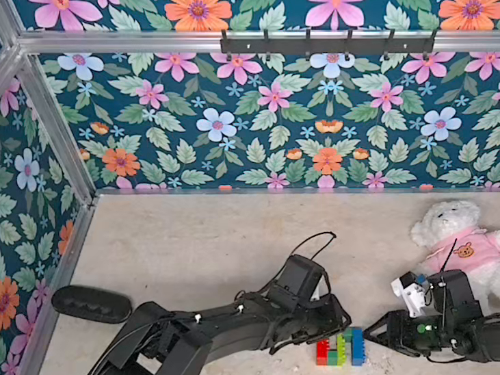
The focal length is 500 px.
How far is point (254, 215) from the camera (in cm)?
118.3
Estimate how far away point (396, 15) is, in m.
0.925
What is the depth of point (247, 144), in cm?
115.8
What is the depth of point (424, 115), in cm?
110.2
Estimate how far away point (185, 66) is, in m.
1.002
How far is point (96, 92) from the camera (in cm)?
104.9
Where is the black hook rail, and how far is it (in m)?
(229, 45), 0.929 m
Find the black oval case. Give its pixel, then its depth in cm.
(98, 304), 98.5 cm
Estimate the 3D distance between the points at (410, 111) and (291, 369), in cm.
60.4
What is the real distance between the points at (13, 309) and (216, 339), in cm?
61.4
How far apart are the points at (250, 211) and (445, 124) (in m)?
0.488
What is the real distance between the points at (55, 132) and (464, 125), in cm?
90.0
